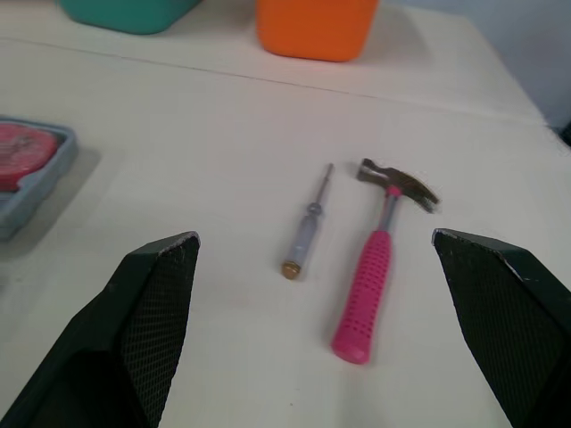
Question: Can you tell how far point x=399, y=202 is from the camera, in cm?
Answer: That's 29.6 cm.

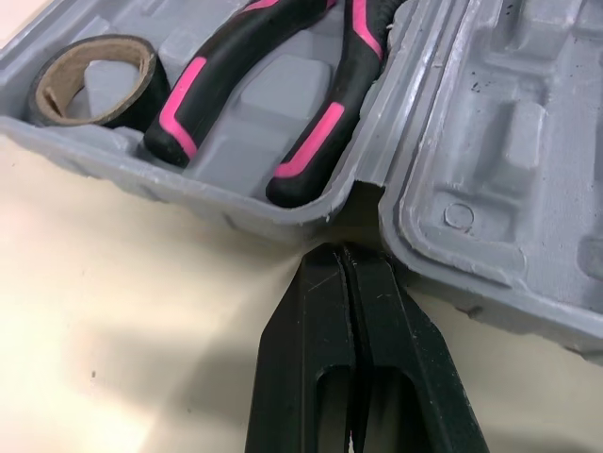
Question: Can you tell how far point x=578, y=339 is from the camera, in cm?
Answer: That's 7.5 cm.

